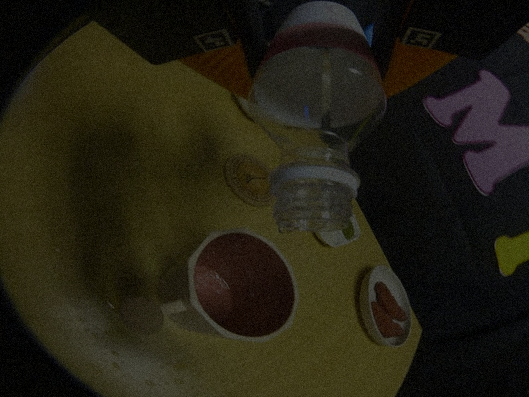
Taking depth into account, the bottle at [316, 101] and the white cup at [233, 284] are 20 cm apart.
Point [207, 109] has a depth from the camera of 37 cm.
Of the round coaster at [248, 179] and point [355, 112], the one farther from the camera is the round coaster at [248, 179].
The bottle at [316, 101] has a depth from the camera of 8 cm.
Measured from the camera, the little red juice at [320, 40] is 7 cm away.
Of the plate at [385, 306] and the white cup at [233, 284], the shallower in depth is the white cup.
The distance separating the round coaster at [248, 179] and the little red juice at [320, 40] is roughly 27 cm.
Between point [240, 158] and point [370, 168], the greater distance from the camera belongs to point [370, 168].
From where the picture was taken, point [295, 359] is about 21 cm away.
